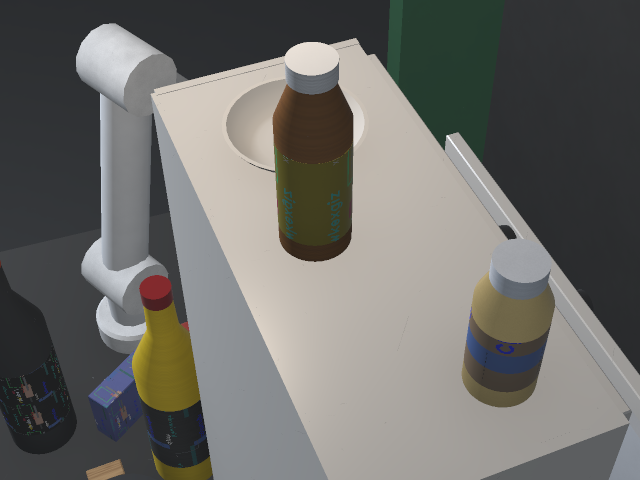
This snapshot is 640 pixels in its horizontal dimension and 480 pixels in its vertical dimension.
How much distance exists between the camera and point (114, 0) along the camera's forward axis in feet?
10.605

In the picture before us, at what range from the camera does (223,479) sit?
3.554ft

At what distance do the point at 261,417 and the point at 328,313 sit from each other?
121mm

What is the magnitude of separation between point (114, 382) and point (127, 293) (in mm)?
104

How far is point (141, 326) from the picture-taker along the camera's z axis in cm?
129.3

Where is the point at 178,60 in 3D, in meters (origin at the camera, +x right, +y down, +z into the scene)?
(-0.407, -0.516, 3.025)

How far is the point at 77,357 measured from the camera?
4.283 ft

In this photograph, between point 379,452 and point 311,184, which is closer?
point 379,452

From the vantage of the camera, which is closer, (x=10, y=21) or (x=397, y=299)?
(x=397, y=299)

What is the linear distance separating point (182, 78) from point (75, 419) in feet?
1.369

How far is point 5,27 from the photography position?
3143 mm

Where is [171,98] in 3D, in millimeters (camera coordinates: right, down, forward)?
(-109, -104, 775)

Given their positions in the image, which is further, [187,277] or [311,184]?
[187,277]

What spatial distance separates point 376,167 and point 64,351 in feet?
2.344

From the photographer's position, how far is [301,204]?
62.8 cm

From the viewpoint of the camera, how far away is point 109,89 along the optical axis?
1.060 metres

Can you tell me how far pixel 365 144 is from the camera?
0.739 metres
